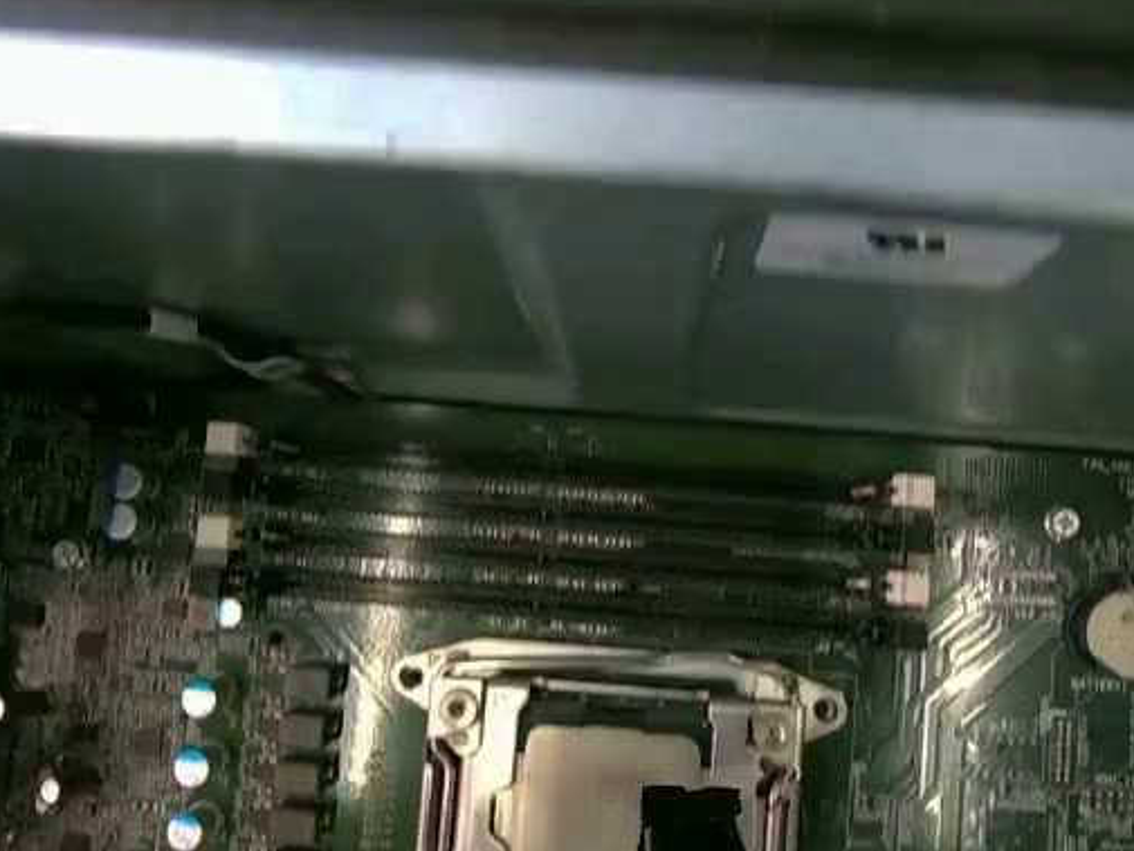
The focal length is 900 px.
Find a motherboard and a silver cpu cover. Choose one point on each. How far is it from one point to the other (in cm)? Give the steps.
Motherboard: pixel (176, 587), depth ≈ 20.3 cm
Silver cpu cover: pixel (551, 735), depth ≈ 19.3 cm
Difference across the image ≈ 9.2 cm
Depth difference = 20.3 - 19.3 = 1.0 cm
Total distance = √(difference across the image² + depth difference²) = √(9.2² + 1.0²) = 9.3 cm
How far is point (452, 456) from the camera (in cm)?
20.5
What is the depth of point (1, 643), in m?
0.202
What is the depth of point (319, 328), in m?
0.162
